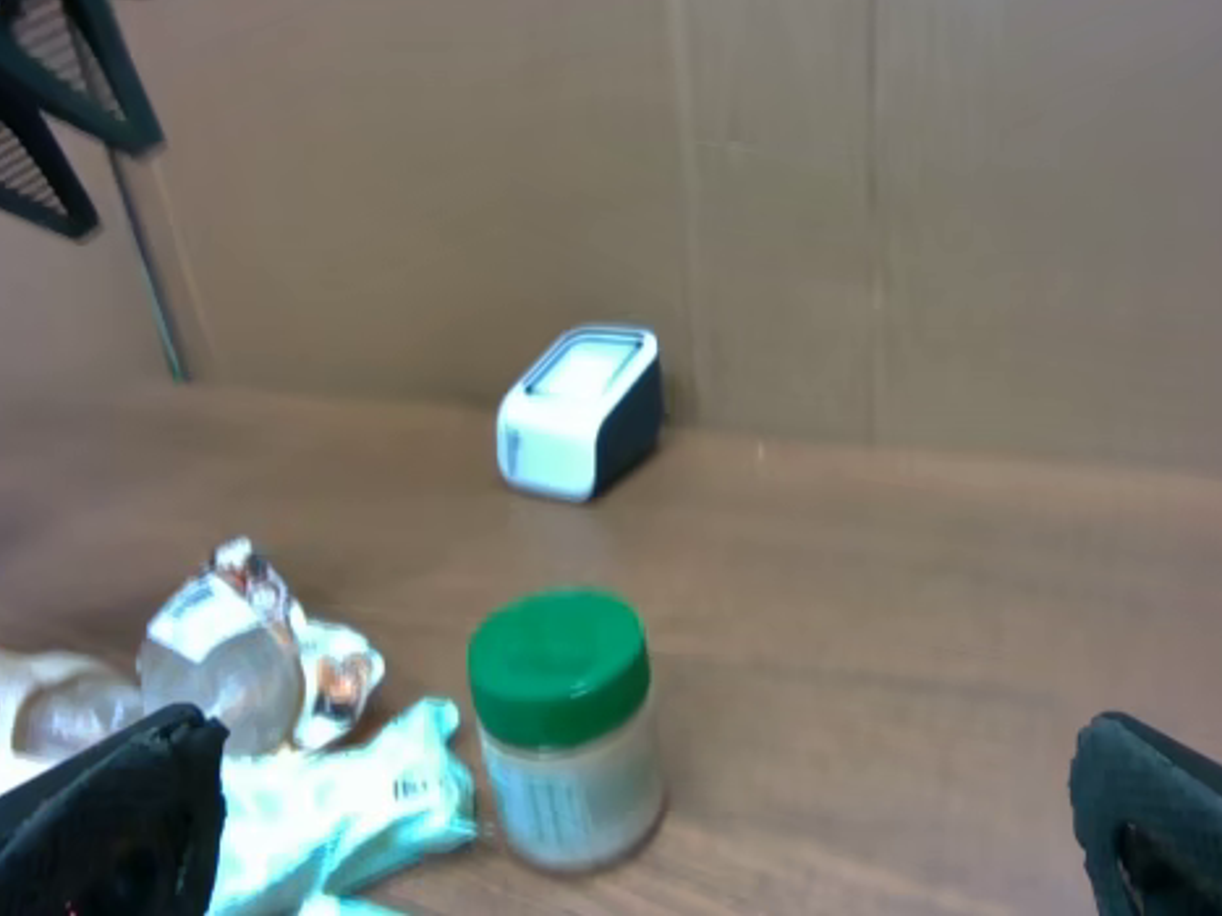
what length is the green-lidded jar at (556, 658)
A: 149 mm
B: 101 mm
B
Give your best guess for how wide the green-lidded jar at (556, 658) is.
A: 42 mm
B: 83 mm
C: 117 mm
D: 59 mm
D
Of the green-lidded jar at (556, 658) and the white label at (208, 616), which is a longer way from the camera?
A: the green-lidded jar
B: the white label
B
